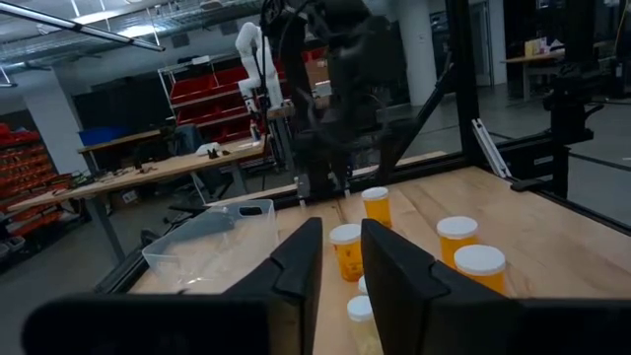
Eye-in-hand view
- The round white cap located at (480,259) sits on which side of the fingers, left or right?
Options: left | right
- right
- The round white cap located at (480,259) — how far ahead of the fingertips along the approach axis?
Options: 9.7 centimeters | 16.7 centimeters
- 16.7 centimeters
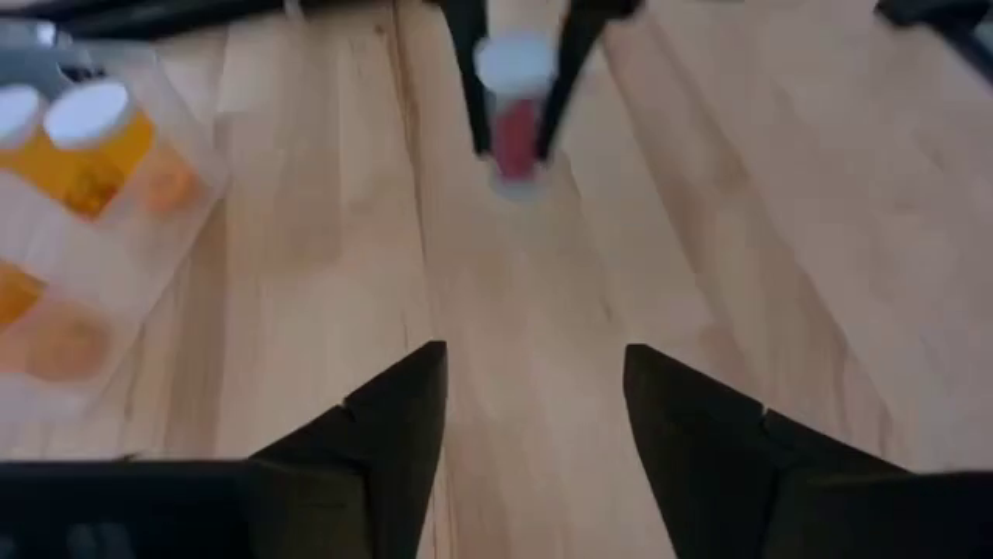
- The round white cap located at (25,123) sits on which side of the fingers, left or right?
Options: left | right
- left
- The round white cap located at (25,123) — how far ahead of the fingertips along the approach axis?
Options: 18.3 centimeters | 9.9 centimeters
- 18.3 centimeters
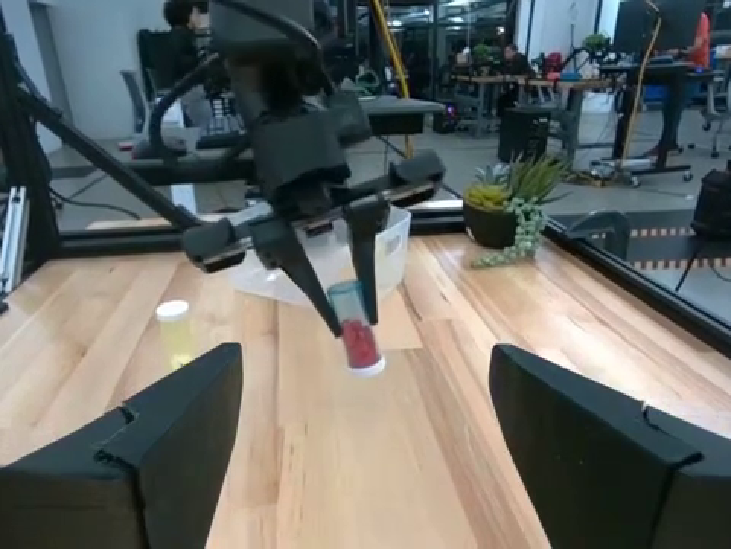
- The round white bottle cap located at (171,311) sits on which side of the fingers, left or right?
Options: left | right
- left
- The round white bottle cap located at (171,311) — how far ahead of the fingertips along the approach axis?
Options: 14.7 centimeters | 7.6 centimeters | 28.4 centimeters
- 28.4 centimeters
